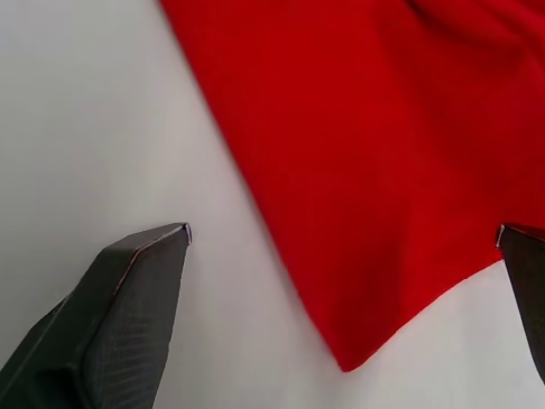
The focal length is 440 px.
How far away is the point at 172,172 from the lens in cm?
10.4

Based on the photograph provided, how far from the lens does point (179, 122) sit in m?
0.11

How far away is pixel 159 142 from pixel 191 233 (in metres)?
0.02

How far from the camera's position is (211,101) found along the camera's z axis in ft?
0.37

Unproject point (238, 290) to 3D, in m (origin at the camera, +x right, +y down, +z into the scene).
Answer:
(-0.008, 0.020, 0.101)

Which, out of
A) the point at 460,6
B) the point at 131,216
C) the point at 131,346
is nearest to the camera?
the point at 131,346

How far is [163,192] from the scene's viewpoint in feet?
0.33

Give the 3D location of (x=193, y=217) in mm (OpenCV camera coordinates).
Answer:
(-18, 3, 103)

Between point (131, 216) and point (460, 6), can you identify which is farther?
point (460, 6)

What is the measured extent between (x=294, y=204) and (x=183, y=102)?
3.7cm

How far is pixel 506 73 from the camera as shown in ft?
0.46

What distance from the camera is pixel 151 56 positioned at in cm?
11.0

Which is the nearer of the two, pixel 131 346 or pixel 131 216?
pixel 131 346

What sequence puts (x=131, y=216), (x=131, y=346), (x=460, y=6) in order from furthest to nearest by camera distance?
(x=460, y=6)
(x=131, y=216)
(x=131, y=346)

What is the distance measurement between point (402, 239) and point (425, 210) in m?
0.01

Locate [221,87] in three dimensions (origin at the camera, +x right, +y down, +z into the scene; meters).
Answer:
(-0.013, -0.030, 0.114)

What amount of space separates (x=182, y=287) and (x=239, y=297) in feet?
0.04

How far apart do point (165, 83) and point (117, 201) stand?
3.2 centimetres

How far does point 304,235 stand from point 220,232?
0.02 metres

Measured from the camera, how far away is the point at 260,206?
11.1 centimetres

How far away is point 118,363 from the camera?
64mm

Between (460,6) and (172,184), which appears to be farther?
(460,6)

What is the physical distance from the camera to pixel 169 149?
4.15 inches
